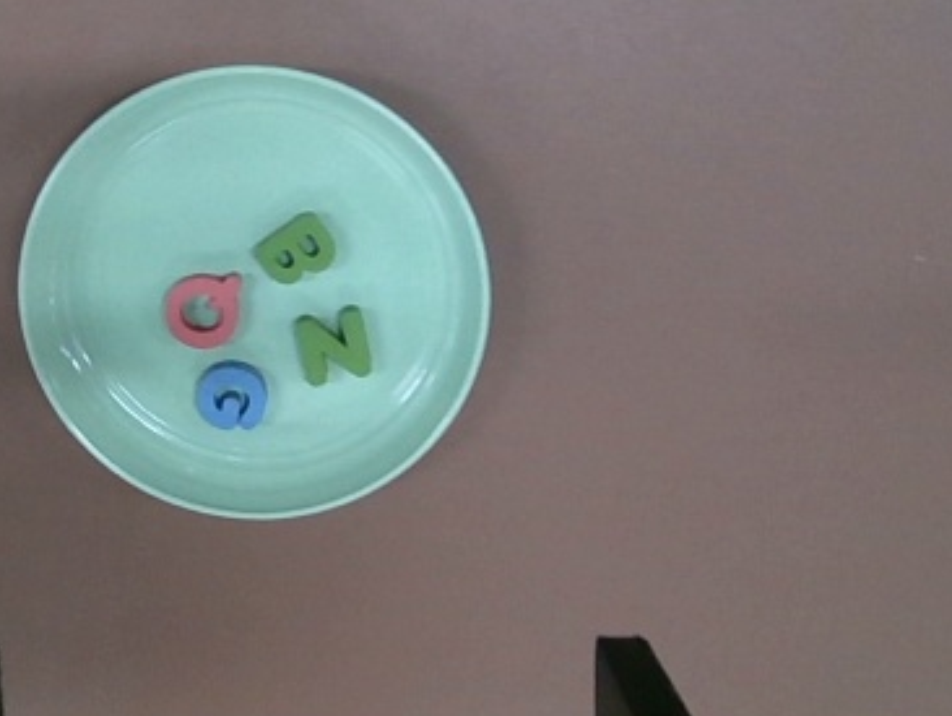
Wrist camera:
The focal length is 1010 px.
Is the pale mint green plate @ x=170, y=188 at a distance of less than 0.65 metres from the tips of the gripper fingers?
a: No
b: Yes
b
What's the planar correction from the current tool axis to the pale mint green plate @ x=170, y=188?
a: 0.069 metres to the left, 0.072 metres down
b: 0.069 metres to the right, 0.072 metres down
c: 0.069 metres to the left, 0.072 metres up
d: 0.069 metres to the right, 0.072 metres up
c
